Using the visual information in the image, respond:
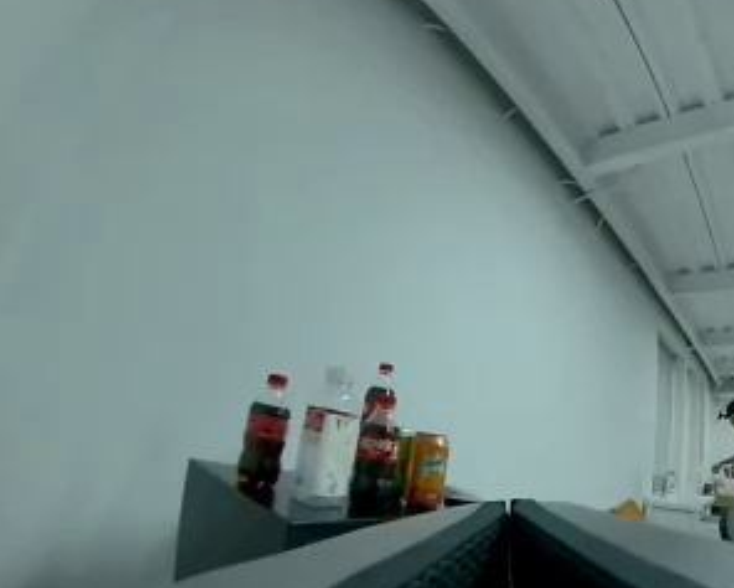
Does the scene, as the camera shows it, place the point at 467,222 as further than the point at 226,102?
Yes

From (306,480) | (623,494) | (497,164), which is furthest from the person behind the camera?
(623,494)

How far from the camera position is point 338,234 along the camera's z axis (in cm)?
112.7

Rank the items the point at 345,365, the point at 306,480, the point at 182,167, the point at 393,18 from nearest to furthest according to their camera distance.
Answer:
the point at 306,480 → the point at 182,167 → the point at 345,365 → the point at 393,18

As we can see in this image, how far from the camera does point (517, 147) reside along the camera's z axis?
5.703 feet

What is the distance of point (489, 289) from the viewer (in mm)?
1475

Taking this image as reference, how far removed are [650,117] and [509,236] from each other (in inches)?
42.14

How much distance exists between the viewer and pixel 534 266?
1.70 m

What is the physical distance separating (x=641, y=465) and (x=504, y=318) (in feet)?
7.12

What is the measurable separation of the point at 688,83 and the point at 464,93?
110.0 centimetres

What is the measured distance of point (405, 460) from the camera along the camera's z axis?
578 millimetres

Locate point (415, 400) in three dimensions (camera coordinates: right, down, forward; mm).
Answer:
(145, 346, 1194)

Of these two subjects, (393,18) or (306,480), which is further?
(393,18)

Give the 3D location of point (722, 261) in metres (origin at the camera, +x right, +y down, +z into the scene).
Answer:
(2.905, -0.337, 2.206)

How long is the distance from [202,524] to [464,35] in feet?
5.82

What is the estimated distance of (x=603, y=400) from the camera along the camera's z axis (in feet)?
6.54

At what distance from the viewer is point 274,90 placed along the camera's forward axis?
105.8 cm

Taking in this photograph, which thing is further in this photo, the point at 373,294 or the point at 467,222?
the point at 467,222

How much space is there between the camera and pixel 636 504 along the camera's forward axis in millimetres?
1939

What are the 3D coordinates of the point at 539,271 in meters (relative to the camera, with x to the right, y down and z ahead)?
(0.837, -0.121, 1.721)

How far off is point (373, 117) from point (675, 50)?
1389 millimetres

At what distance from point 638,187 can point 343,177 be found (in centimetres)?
199.2

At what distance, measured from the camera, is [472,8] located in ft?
4.39
